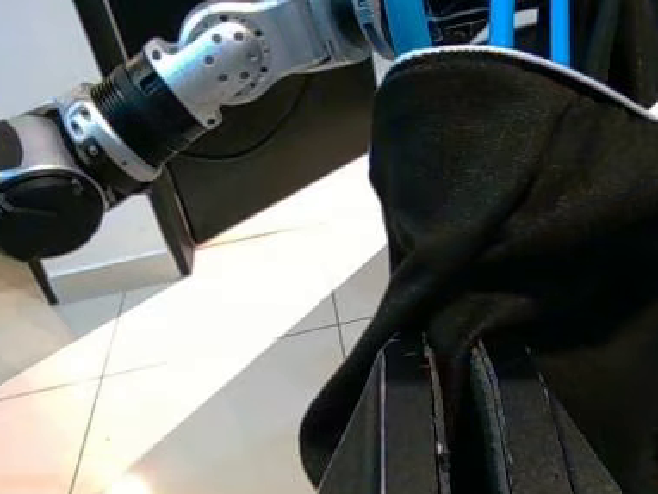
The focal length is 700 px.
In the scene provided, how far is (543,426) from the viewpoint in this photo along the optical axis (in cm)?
7.8

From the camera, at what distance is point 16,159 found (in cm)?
39.2

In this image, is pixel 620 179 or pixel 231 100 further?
pixel 231 100

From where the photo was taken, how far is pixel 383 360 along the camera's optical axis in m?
0.088

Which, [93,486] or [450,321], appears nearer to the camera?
[450,321]

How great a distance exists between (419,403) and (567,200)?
4.3cm

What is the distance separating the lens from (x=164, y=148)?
1.403 ft

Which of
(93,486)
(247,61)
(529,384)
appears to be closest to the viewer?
(529,384)

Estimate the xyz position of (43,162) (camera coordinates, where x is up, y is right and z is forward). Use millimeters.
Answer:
(47, -156, 396)

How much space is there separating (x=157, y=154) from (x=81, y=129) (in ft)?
0.143

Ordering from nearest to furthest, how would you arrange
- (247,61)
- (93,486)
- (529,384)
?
1. (529,384)
2. (247,61)
3. (93,486)

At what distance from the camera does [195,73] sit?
0.404 metres

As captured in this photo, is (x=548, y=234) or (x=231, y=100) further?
(x=231, y=100)

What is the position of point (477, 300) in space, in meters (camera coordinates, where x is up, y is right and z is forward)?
(-0.008, 0.021, 0.098)

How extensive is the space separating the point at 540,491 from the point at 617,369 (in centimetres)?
5.0

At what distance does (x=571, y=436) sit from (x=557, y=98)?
5.2 cm

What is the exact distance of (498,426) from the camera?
0.258 feet

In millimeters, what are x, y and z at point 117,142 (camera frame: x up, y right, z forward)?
(61, -122, 416)

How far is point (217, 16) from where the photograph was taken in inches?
15.74

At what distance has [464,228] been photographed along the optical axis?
9.8 centimetres

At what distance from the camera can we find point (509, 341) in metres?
0.091

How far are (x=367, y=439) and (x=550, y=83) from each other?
6.0 cm

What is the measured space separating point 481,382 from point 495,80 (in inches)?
1.73
